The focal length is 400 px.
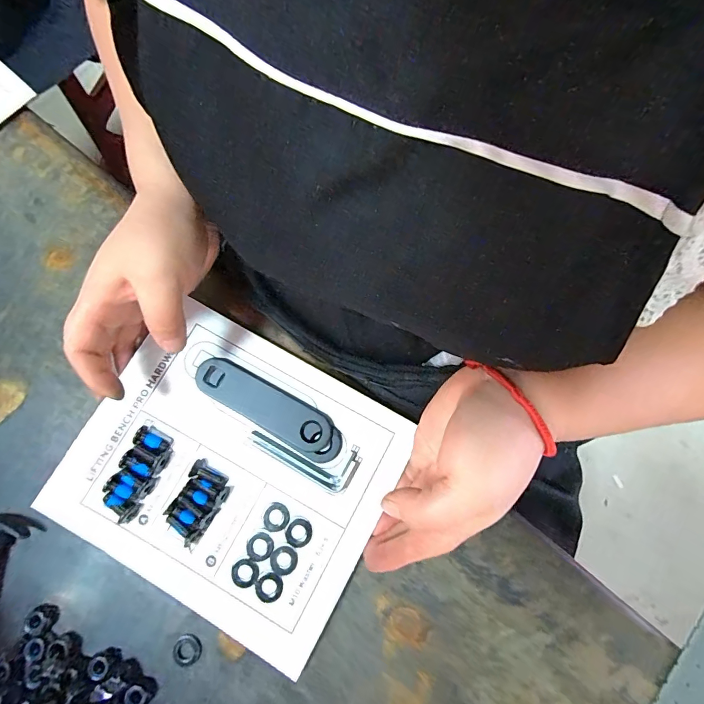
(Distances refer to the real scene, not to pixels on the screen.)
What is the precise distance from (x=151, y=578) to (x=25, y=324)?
236 mm

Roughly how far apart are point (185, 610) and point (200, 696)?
0.055 m

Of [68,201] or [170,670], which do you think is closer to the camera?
[170,670]

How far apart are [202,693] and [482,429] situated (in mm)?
270

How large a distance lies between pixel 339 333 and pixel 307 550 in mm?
158

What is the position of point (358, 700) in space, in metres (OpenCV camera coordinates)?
(0.004, 0.241, 0.273)

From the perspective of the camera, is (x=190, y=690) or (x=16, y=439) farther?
(x=16, y=439)

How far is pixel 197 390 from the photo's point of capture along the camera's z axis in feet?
1.008

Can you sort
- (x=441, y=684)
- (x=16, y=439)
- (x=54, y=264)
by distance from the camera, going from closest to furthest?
(x=441, y=684), (x=16, y=439), (x=54, y=264)

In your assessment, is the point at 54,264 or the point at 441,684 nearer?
the point at 441,684

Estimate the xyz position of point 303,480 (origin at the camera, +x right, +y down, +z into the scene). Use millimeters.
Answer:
(-36, 95, 293)

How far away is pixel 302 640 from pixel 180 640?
90 mm

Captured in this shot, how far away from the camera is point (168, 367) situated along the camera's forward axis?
12.17 inches

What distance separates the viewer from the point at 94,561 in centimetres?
30.1

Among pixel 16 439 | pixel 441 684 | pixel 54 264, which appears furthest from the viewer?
pixel 54 264

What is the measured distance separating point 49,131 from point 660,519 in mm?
1548

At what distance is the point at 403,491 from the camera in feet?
0.699

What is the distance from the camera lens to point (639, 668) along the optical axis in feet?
0.904

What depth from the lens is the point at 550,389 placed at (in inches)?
8.12

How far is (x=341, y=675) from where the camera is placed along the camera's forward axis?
0.277 metres

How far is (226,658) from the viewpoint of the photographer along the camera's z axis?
0.280 meters

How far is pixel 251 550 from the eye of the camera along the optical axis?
0.285m

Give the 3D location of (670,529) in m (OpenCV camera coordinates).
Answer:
(0.877, 0.489, 1.091)
